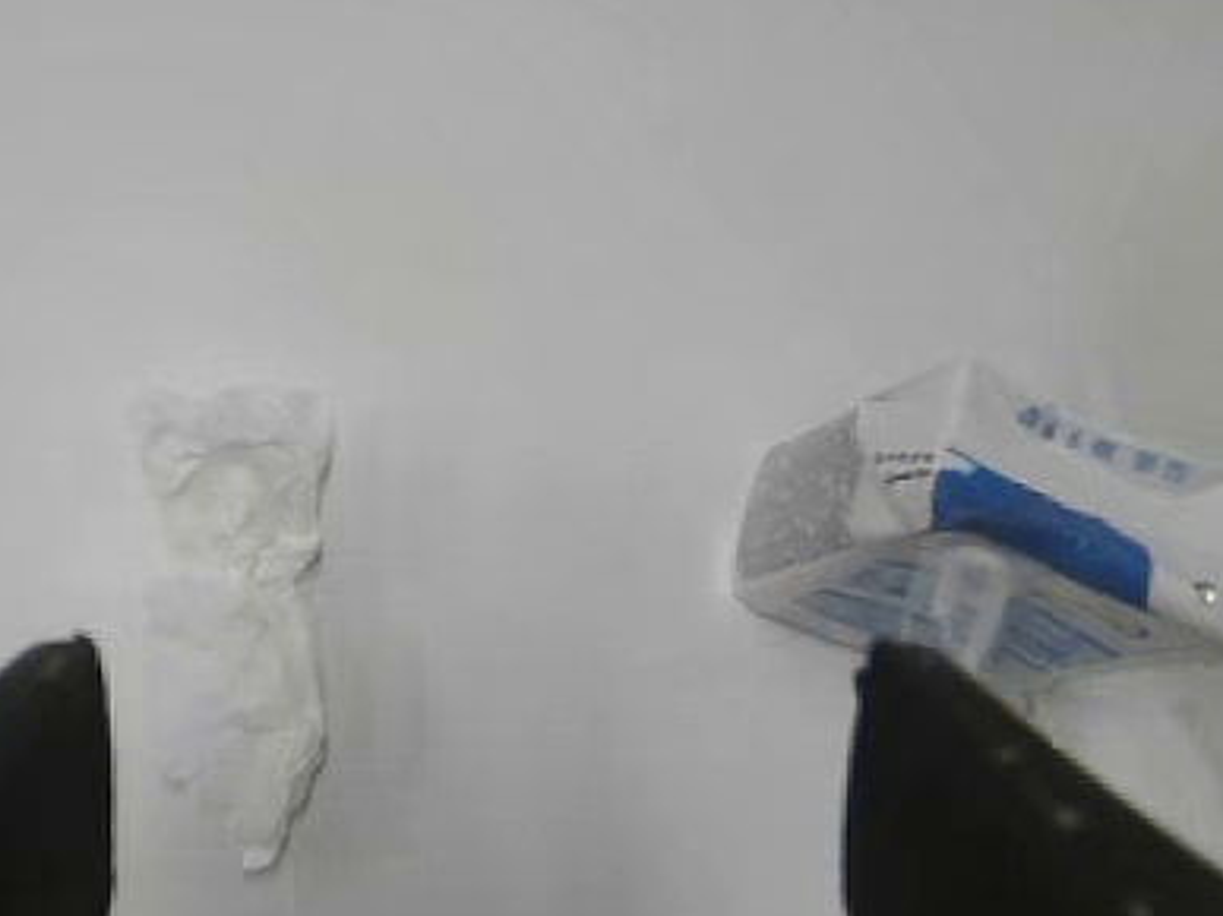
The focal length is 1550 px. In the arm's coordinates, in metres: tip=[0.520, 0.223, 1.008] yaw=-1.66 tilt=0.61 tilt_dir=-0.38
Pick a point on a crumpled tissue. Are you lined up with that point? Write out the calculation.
Crumpled tissue: at (241, 620)
Where the gripper would land if it went straight down: (257, 723)
Gap right in the picture ≈ -0.004 m
Gap up in the picture ≈ 0.022 m
Picture right, in the arm's axes = (cos(yaw), sin(yaw)) = (cos(-1.66), sin(-1.66)) = (-0.089, -0.996)
Picture up, in the arm's axes = (-sin(yaw), cos(yaw)) = (0.996, -0.089)
Move = gap right * picture right + gap up * picture up = -0.004 * (-0.089, -0.996) + 0.022 * (0.996, -0.089) = (0.022, 0.002) m
New position = tip + move = (0.520, 0.223) + (0.022, 0.002) = (0.542, 0.225) m
Distance to move = sqrt(0.022^2 + 0.002^2) = 0.022 m
Lined up (within 0.02 m)? 0.022 >= 0.02, so no
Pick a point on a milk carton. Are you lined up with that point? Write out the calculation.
Milk carton: at (1000, 541)
Where the gripper would land if it went straight down: (257, 723)
Gap right in the picture ≈ 0.121 m
Gap up in the picture ≈ 0.034 m
Picture right, in the arm's axes = (cos(yaw), sin(yaw)) = (cos(-1.66), sin(-1.66)) = (-0.089, -0.996)
Picture up, in the arm's axes = (-sin(yaw), cos(yaw)) = (0.996, -0.089)
Move = gap right * picture right + gap up * picture up = 0.121 * (-0.089, -0.996) + 0.034 * (0.996, -0.089) = (0.023, -0.124) m
New position = tip + move = (0.520, 0.223) + (0.023, -0.124) = (0.543, 0.099) m
Distance to move = sqrt(0.023^2 + (-0.124)^2) = 0.126 m
Lined up (within 0.02 m)? 0.126 >= 0.02, so no
